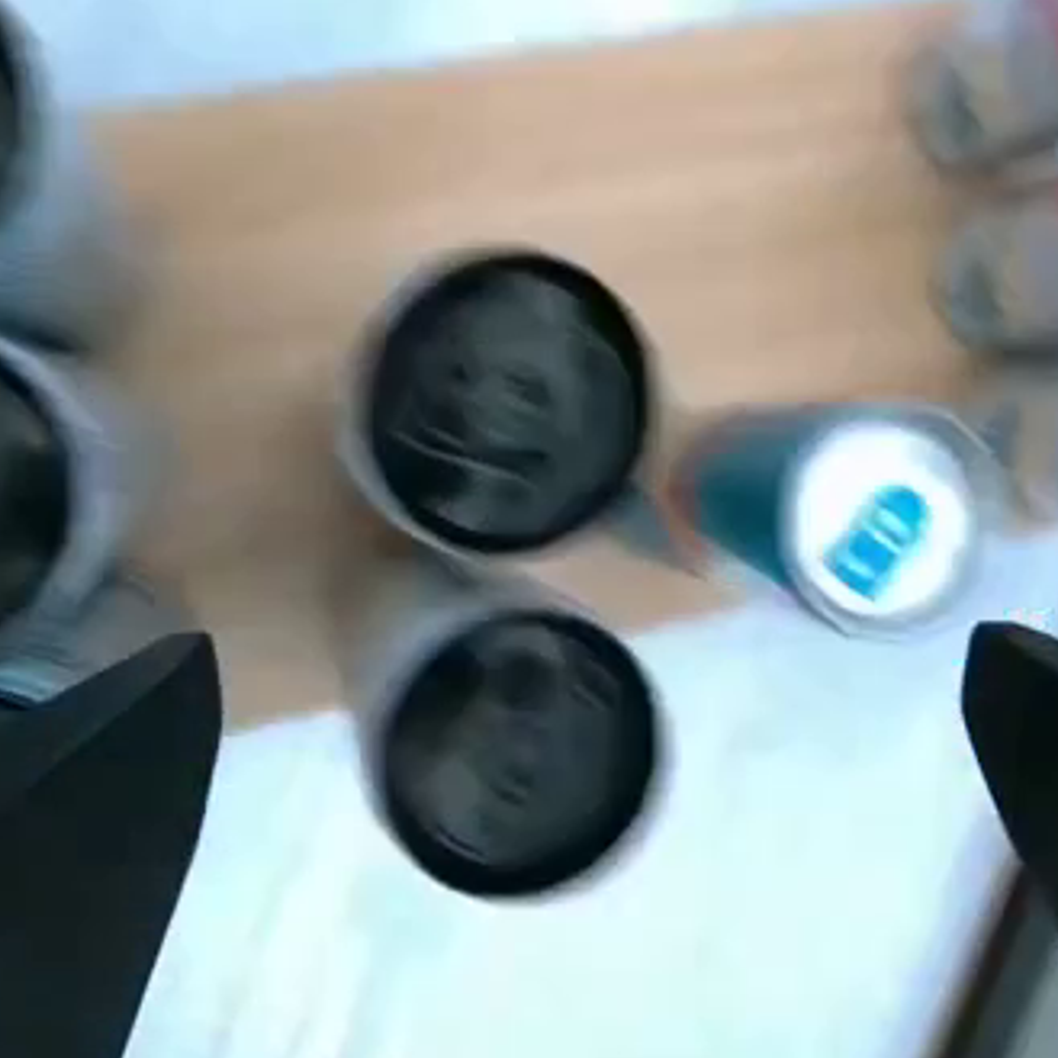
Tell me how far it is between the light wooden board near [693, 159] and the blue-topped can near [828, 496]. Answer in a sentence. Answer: The estimated distance from the blue-topped can near [828, 496] to the light wooden board near [693, 159] is 17.1 centimetres.
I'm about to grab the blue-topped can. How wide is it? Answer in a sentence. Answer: To fit around the blue-topped can, the fingers should spread 4.7 centimetres.
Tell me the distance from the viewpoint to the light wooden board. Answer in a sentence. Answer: The camera sees the light wooden board at a depth of 35.0 centimetres.
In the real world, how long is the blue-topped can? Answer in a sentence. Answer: The longest visible dimension of the blue-topped can is 8.0 centimetres.
